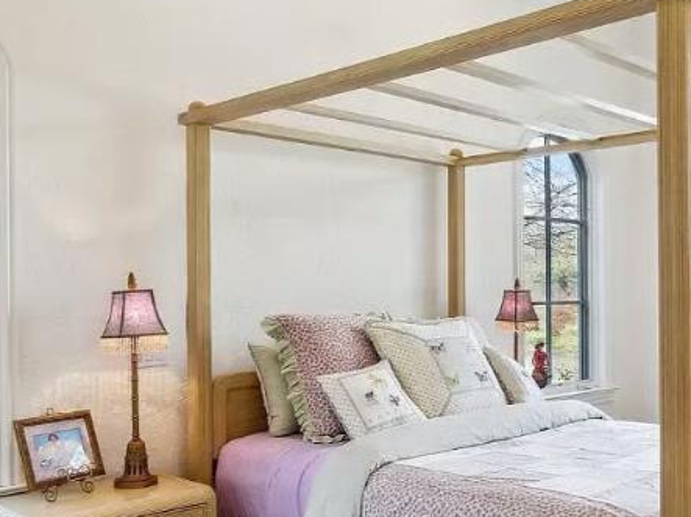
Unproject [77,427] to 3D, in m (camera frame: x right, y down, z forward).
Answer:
(-0.91, 0.60, 3.04)

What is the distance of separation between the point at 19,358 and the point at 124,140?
88 cm

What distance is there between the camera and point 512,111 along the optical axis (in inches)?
179

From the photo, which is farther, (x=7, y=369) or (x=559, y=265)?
(x=559, y=265)

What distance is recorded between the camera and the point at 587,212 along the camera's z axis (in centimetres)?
507

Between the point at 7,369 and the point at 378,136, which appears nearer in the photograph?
the point at 7,369

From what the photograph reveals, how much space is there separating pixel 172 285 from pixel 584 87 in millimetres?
2959

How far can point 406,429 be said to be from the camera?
2832 millimetres

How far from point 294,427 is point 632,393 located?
275 cm

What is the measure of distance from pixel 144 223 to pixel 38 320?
0.53 metres

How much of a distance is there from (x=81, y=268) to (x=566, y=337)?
2.93 meters

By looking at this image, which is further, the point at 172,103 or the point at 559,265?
the point at 559,265

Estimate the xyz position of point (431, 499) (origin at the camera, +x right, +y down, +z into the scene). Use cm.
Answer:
(26, 70, 235)

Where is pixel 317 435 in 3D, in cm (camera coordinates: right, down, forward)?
(-8, 65, 302)

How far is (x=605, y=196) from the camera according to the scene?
5063 millimetres

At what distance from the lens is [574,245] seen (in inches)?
198

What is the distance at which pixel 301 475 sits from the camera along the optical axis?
9.33 ft

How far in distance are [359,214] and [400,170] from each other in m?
0.36

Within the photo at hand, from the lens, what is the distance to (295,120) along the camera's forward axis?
12.5 feet

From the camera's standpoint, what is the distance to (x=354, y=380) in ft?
10.0

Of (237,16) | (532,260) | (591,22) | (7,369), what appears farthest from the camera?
(532,260)

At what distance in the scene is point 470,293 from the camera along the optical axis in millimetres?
4460

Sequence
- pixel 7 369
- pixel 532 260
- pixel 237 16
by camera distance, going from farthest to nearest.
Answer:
pixel 532 260, pixel 237 16, pixel 7 369
